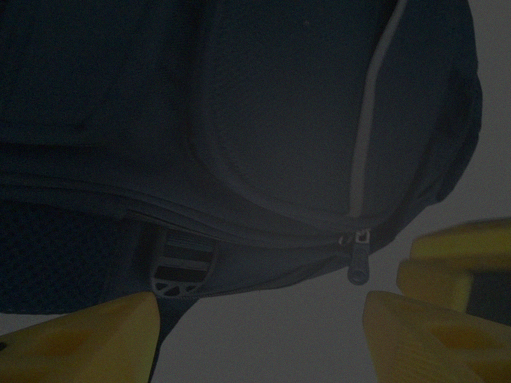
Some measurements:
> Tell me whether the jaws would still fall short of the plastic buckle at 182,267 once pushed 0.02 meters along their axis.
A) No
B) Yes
B
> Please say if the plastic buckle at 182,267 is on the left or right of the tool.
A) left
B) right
A
